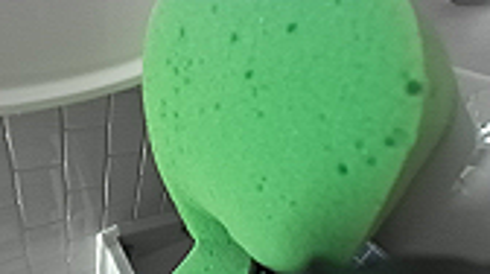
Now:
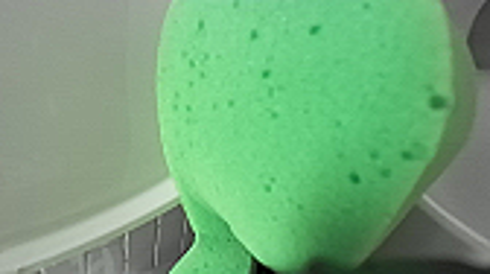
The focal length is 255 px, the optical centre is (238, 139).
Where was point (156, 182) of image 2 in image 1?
[114, 64]
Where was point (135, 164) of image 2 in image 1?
[94, 40]
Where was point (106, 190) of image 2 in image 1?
[61, 61]
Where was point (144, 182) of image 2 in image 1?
[102, 61]
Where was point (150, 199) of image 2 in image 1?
[106, 77]
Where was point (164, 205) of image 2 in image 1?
[121, 84]
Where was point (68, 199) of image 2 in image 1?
[19, 61]
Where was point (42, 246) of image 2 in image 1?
out of view
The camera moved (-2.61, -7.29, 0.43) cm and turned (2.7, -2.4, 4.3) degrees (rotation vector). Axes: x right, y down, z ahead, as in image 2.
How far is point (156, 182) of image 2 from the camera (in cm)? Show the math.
In image 1: (114, 64)
Lens distortion: small
With the camera's turn undone = (114, 64) rotated by (-2.7, 2.4, -4.3) degrees = (124, 87)
Parallax in y = 87 - 182 = -95 px
Pixels from centre = 87 - 139 = -52 px
Depth = (focal length * move down - pixels from centre * move ahead) / parallax = (255 * (-7.29) - (-52) * 0.43) / (-95) = (-1858.95 - (-22.36)) / (-95) = -1836.59 / (-95) = 19.3 cm
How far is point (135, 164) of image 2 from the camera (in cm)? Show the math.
In image 1: (94, 40)
Lens distortion: small
With the camera's turn undone = (94, 40) rotated by (-2.7, 2.4, -4.3) degrees = (104, 66)
Parallax in y = 66 - 164 = -98 px
Pixels from centre = 66 - 139 = -73 px
Depth = (focal length * move down - pixels from centre * move ahead) / parallax = (255 * (-7.29) - (-73) * 0.43) / (-98) = (-1858.95 - (-31.39)) / (-98) = -1827.56 / (-98) = 18.6 cm
